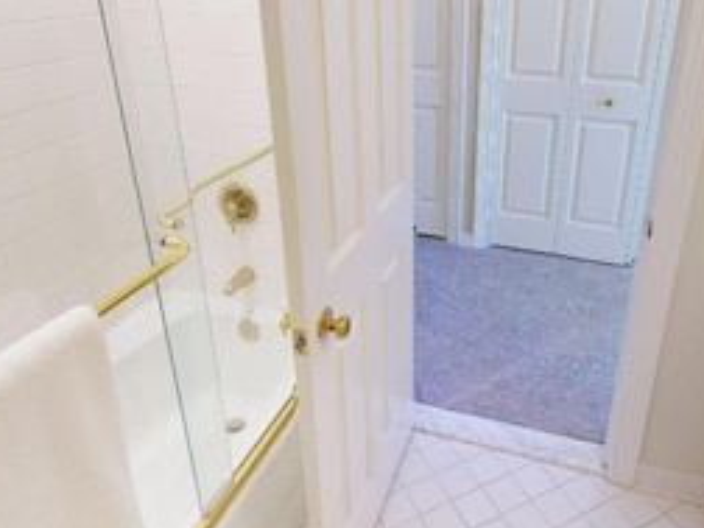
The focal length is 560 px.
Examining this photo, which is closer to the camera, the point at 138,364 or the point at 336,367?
the point at 336,367

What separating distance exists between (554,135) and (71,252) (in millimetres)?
2135

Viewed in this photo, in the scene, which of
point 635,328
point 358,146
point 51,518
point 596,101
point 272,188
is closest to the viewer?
point 51,518

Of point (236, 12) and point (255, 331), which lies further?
point (255, 331)

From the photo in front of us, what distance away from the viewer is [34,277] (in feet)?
5.95

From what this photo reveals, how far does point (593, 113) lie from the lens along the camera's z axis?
252cm

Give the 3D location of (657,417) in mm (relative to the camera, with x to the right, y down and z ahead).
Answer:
(911, 433, 1621)

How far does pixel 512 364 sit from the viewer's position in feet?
7.40

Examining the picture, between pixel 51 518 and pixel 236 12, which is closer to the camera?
pixel 51 518

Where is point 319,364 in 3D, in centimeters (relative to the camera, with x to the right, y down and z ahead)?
(-5, 17, 110)

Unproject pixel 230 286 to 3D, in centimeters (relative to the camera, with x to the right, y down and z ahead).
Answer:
(-38, 5, 195)

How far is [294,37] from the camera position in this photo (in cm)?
81

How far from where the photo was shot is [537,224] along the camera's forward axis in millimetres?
2916

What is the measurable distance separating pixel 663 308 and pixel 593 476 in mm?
630

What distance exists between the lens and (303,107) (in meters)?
0.86

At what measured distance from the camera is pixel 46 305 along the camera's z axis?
1.85 metres

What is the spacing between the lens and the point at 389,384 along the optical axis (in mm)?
1615

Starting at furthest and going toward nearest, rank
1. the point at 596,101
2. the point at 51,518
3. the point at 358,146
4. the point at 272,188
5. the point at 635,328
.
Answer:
the point at 596,101 > the point at 272,188 > the point at 635,328 > the point at 358,146 > the point at 51,518

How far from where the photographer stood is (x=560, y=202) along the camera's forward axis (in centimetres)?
281

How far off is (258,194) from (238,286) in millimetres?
325

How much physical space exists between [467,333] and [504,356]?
20 centimetres

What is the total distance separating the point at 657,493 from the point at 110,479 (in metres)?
1.54

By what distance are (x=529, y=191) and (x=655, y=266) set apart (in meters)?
1.51
